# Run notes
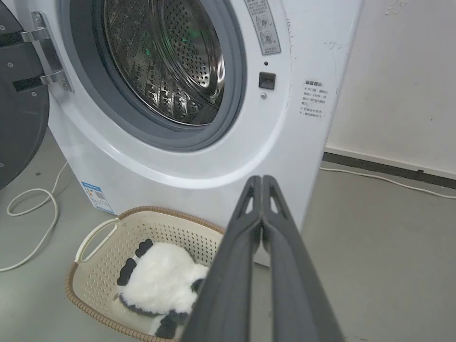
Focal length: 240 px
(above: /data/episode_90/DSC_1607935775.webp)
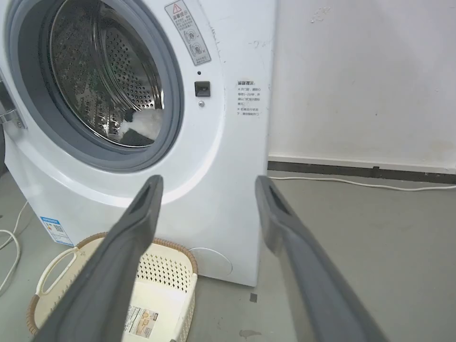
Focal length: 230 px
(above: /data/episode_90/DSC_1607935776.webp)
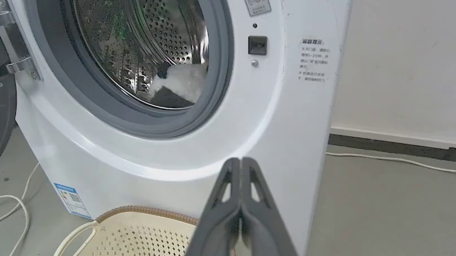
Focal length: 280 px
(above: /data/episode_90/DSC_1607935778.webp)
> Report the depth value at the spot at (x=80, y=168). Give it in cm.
57.7 cm.
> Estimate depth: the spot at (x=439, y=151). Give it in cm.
81.2 cm.
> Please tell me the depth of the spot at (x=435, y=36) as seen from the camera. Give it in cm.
69.1 cm.
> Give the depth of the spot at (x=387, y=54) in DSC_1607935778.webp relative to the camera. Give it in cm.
75.1 cm.
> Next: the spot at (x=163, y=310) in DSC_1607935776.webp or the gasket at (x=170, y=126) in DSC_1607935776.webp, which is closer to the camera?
The gasket at (x=170, y=126) in DSC_1607935776.webp.
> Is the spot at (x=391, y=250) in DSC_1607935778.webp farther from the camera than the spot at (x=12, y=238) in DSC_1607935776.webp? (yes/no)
No.
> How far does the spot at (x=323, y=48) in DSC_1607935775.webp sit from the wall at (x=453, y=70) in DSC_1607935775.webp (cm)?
64.9 cm.
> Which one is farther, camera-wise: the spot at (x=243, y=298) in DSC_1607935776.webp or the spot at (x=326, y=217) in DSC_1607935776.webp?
The spot at (x=326, y=217) in DSC_1607935776.webp.
